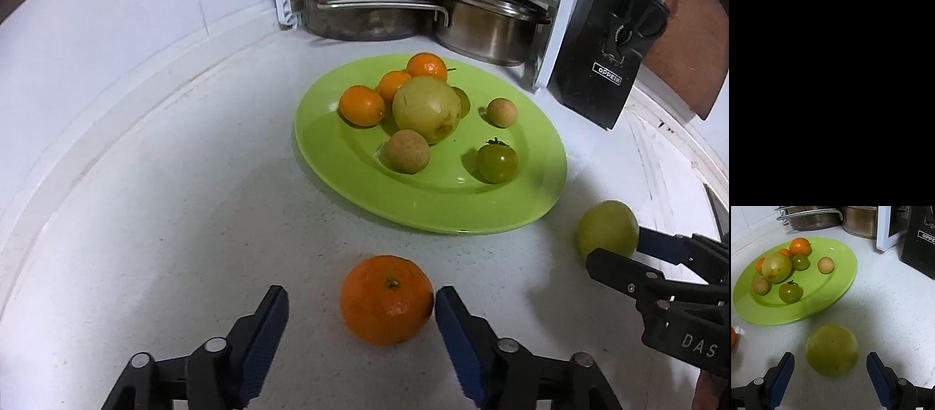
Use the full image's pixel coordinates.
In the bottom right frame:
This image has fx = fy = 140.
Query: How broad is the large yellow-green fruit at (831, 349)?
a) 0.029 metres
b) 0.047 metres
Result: b)
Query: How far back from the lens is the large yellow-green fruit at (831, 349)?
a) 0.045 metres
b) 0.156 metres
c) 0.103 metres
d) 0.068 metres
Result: c)
